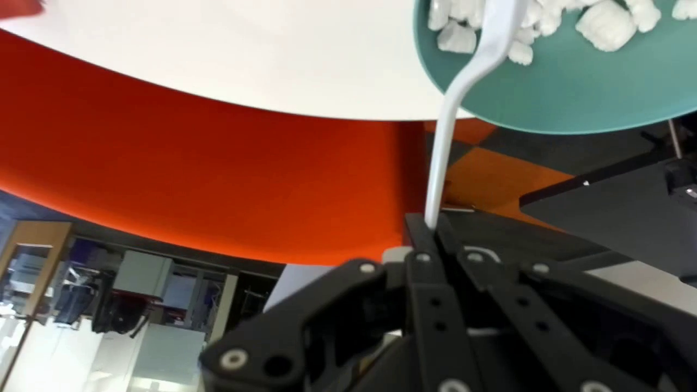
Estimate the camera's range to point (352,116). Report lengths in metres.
0.370 metres
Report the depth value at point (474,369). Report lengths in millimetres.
74 millimetres
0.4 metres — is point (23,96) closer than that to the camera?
no
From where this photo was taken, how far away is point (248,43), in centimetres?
30.0 centimetres
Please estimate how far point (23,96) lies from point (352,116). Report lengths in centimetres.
58.7 centimetres
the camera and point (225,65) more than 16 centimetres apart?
yes
